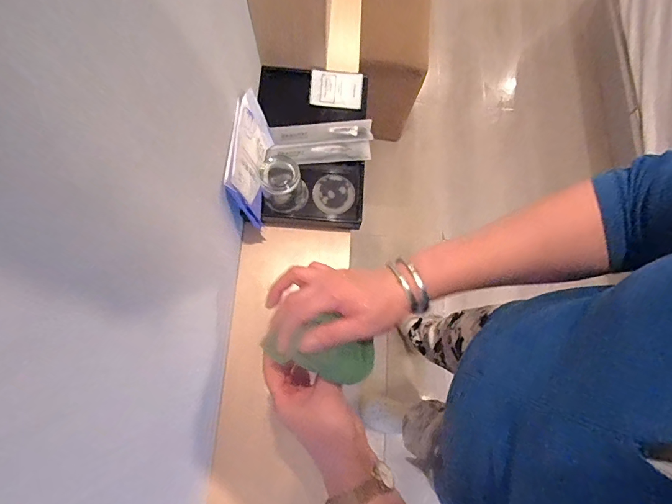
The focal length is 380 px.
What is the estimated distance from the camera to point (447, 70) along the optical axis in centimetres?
144.9

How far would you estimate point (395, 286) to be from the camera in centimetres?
35.4

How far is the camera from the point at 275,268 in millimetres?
679

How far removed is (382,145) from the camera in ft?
4.835

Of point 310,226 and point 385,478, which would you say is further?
point 310,226

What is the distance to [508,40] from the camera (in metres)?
1.412

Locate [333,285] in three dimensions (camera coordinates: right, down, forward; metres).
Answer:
(-0.003, 0.032, 0.357)

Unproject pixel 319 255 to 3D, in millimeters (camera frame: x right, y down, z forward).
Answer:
(-30, 6, 691)

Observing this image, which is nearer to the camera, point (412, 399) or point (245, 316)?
point (245, 316)

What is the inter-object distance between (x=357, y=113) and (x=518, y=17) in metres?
1.078

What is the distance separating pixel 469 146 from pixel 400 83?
17.27 inches

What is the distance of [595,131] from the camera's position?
129.3 cm

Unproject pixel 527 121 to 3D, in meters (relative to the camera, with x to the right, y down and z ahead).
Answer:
(0.706, -0.482, 1.410)

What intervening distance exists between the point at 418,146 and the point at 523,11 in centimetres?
59.5

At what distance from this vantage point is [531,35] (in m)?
1.376

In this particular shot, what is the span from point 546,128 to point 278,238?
1.197 m

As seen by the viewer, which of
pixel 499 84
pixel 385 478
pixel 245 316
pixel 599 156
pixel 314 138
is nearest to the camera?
pixel 385 478

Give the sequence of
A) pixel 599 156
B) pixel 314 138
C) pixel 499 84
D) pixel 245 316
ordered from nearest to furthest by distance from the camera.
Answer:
pixel 245 316, pixel 314 138, pixel 599 156, pixel 499 84

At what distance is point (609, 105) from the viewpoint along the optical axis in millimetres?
1230

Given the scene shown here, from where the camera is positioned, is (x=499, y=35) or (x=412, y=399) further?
(x=499, y=35)

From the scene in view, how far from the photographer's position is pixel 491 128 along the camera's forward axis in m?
1.442

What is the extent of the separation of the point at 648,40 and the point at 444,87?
59.2cm

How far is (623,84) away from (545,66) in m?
0.272
